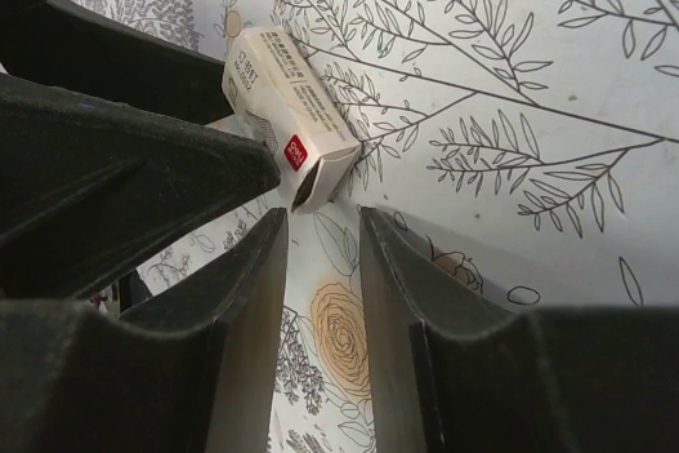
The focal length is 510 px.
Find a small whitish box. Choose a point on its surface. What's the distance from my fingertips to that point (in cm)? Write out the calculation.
Where the fingertips would meet: at (323, 220), depth ≈ 14.9 cm
Small whitish box: at (280, 101), depth ≈ 15.1 cm
Ahead = object depth − fingertip depth = 15.1 − 14.9 = 0.2 cm
Right of the fingertips ≈ -1.3 cm
Down from the fingertips ≈ -3.5 cm
Straight-line distance = √(ahead² + right² + down²) = √(0.2² + (-1.3)² + (-3.5)²) = 3.7 cm
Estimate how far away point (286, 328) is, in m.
0.202
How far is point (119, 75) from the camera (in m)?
0.180
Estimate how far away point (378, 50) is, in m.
0.142
